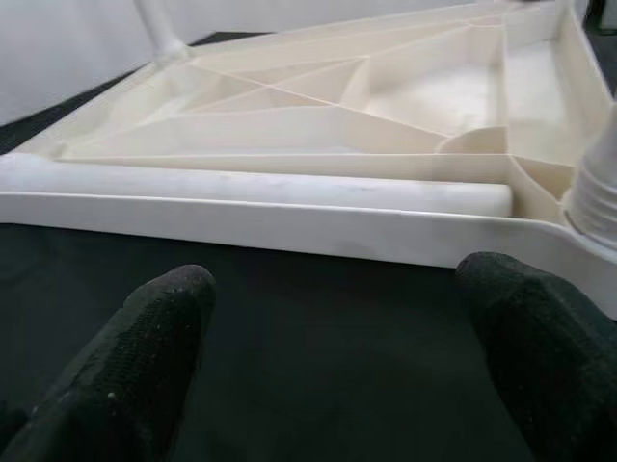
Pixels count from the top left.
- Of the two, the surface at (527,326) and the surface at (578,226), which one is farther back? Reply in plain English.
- The surface at (578,226) is further.
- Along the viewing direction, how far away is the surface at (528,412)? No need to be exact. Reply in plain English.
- The camera is 7 centimeters from the surface at (528,412).
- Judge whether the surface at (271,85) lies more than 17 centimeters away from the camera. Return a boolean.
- True
